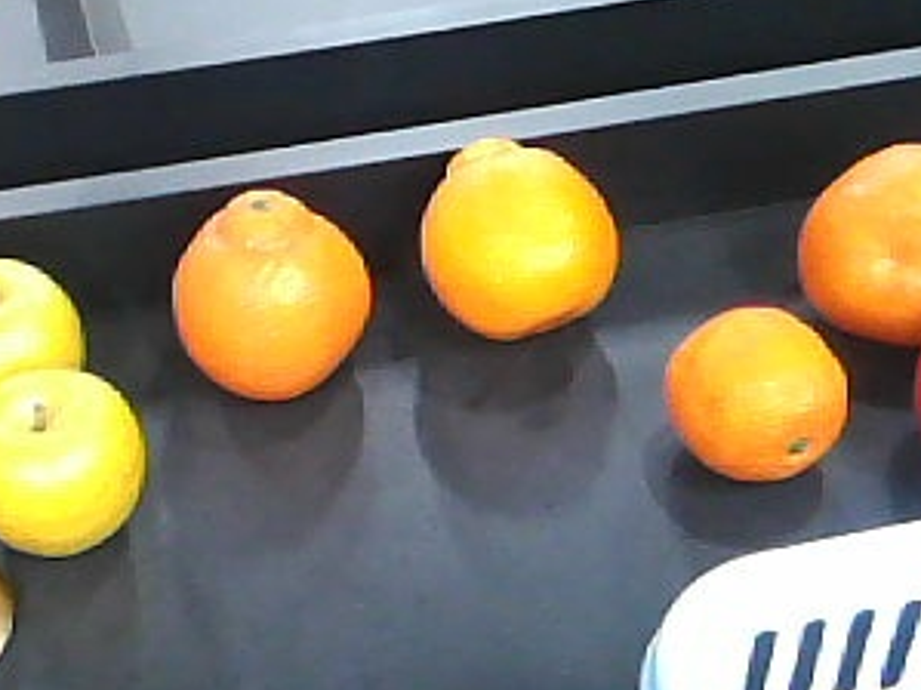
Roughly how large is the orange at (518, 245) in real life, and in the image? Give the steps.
Physical size ≈ 9.5 cm
Edge pixels: (469, 145), (558, 324)
Size in pixels = sqrt((558 - 469)^2 + (324 - 145)^2) = 200 px
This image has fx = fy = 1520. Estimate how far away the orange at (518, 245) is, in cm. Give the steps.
Distance from the camera = focal length * physical size / size in pixels = 1520 * 9.5 / 200 = 72.2 cm
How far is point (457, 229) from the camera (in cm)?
69.9
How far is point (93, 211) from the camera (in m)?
0.736
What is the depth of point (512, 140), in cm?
74.7
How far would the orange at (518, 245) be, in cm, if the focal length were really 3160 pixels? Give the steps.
Distance from the camera = focal length * physical size / size in pixels = 3160 * 9.5 / 200 = 150.1 cm
